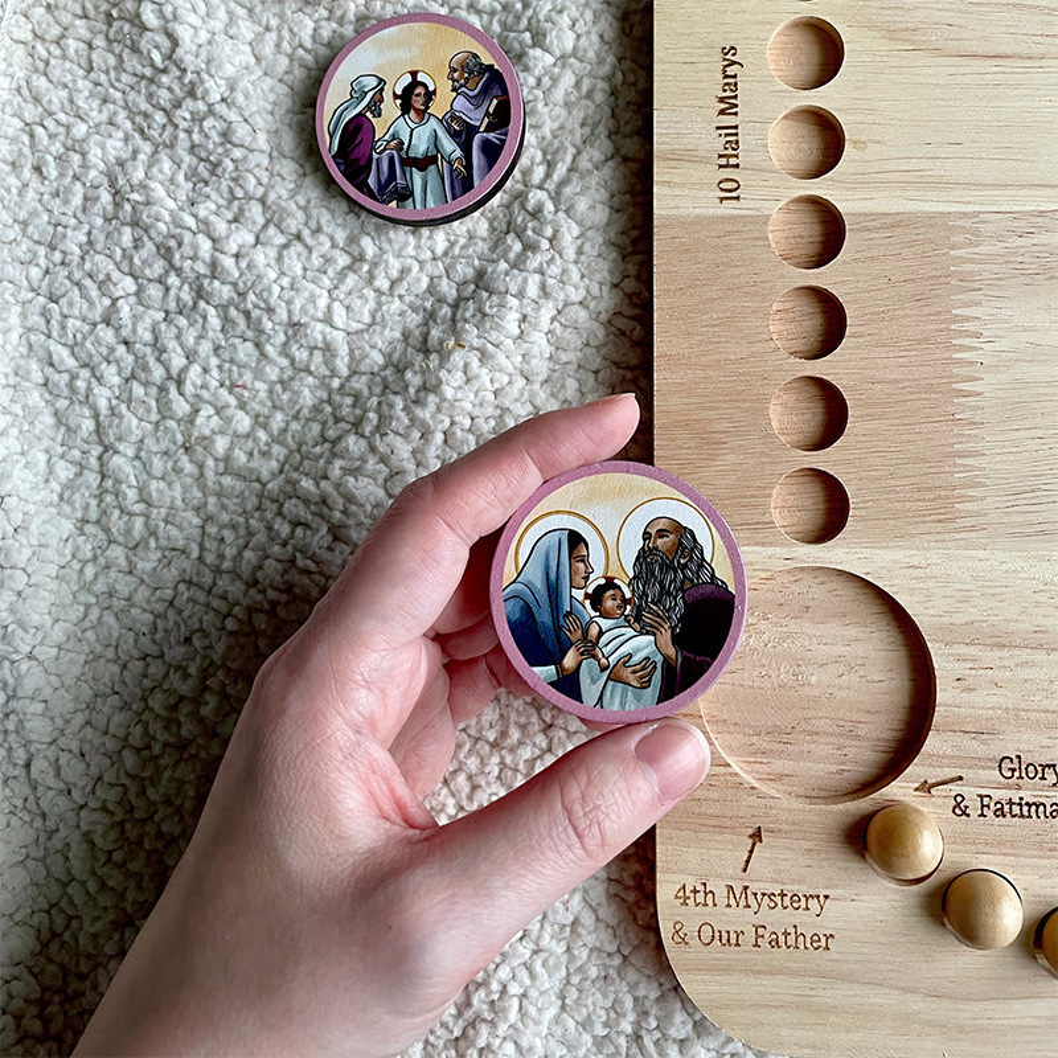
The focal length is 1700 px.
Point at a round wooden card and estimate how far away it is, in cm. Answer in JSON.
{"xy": [619, 594], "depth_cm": 35.7}
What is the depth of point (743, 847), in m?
0.36
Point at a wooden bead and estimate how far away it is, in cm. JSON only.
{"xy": [983, 910], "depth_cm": 35.3}
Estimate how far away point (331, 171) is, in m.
0.39
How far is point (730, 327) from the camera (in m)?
0.38
